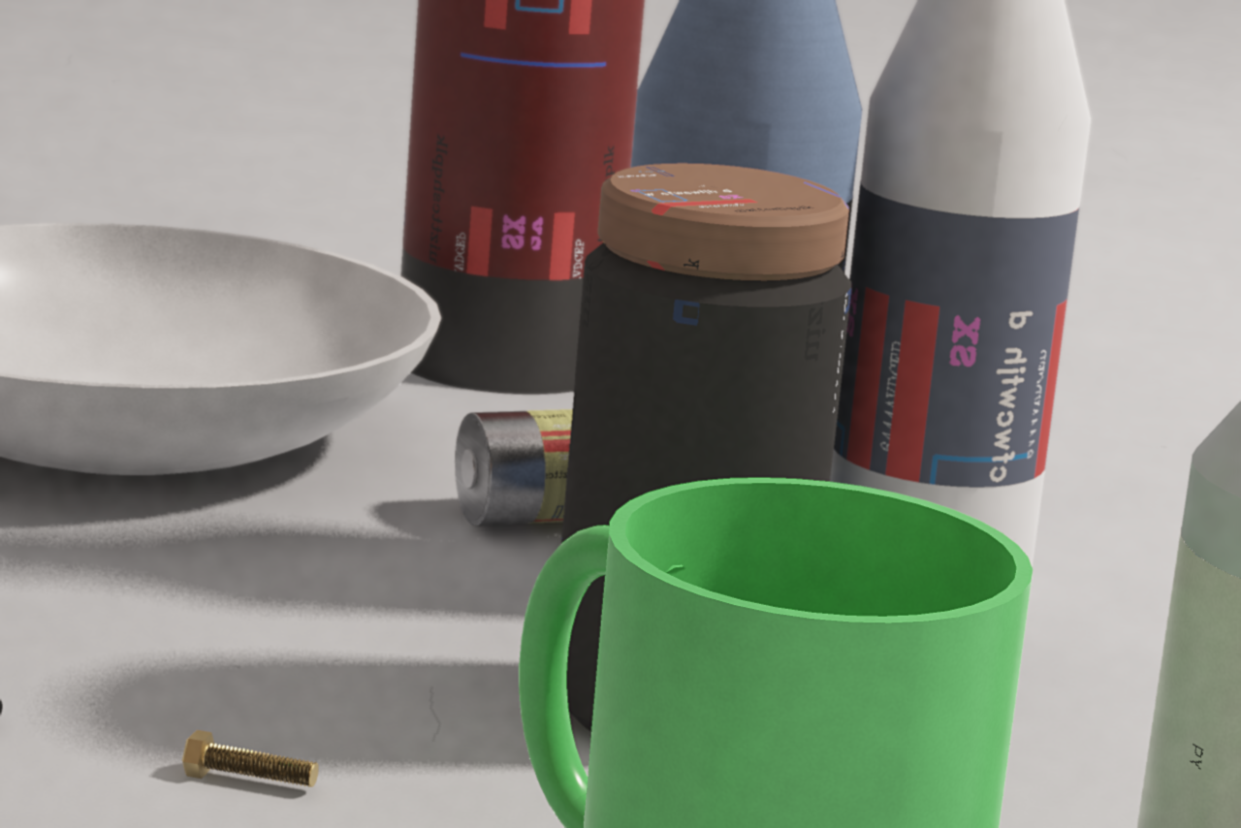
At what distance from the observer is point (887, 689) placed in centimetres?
50.6

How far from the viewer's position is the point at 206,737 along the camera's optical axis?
25.91 inches

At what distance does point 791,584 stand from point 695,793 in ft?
0.24

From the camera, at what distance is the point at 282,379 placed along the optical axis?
2.678 ft

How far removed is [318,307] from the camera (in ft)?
3.13

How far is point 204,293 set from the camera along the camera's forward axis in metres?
0.97

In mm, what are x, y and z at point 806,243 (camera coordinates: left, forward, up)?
(-42, 661, 39)

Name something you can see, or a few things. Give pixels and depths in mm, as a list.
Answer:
- bowl (187, 335): 960 mm

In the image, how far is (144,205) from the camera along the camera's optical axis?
3.914ft

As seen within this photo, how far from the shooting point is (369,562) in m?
0.81

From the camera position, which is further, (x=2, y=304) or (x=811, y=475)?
(x=2, y=304)

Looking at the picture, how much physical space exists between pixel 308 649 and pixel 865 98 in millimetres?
891

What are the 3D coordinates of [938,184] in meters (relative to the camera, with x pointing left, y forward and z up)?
(-0.084, 0.762, 0.060)

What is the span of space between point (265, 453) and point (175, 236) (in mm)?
154

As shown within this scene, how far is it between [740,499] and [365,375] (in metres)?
0.28

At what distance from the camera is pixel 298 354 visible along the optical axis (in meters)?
0.94

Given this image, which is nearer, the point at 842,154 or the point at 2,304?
the point at 842,154

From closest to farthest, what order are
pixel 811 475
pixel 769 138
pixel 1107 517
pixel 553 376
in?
pixel 811 475
pixel 769 138
pixel 1107 517
pixel 553 376
